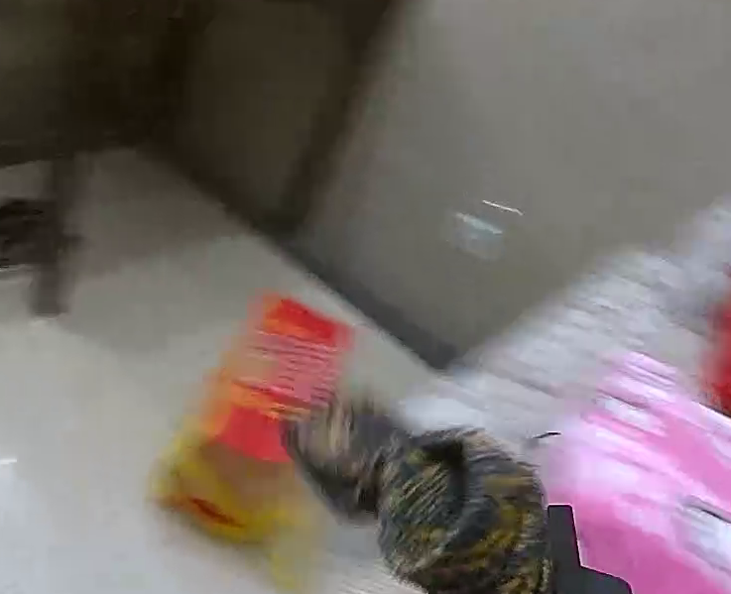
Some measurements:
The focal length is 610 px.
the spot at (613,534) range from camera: 0.9 feet
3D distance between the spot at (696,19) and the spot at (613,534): 3.8 feet
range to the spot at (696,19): 3.4 feet
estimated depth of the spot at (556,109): 4.1 feet
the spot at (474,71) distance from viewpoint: 4.5 feet
